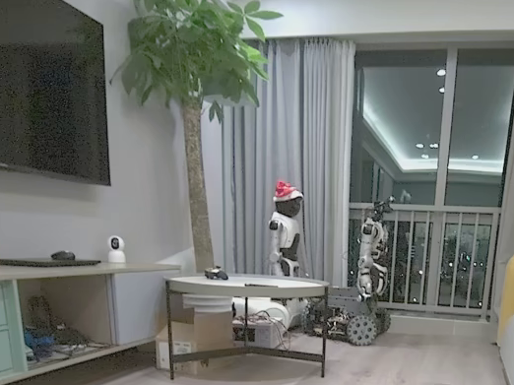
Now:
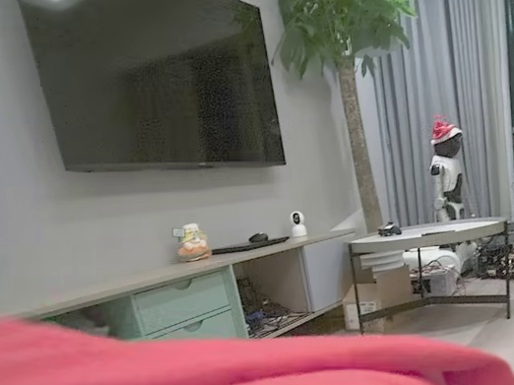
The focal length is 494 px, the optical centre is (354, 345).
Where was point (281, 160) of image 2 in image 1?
[104, 180]
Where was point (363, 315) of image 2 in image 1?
[176, 355]
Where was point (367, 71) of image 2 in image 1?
[215, 117]
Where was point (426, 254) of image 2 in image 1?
[254, 303]
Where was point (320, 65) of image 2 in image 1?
[166, 98]
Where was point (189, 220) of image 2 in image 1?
out of view
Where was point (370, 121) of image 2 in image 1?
[217, 165]
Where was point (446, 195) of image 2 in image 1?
[282, 251]
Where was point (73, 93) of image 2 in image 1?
out of view
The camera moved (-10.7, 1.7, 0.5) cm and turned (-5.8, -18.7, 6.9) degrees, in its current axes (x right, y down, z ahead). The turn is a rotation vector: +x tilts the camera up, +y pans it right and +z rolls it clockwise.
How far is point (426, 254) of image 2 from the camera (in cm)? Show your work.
Same point in image 1: (254, 303)
Lens distortion: small
Without the rotation = (254, 303) rotated by (5.8, 18.7, -6.9) degrees = (409, 255)
Shift in x = 409 - 426 = -17 px
Pixels from centre = 409 - 354 = 55 px
Depth = (focal length * move right - pixels from centre * move ahead) / shift = (494 * (-10.7) - 55 * 0.5) / (-17) = (-5285.8 - 27.5) / (-17) = -5313.3 / (-17) = 312.5 cm
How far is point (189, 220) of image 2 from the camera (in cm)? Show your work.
Same point in image 1: out of view, so can't triangulate
Depth by eye: about 214.5 cm
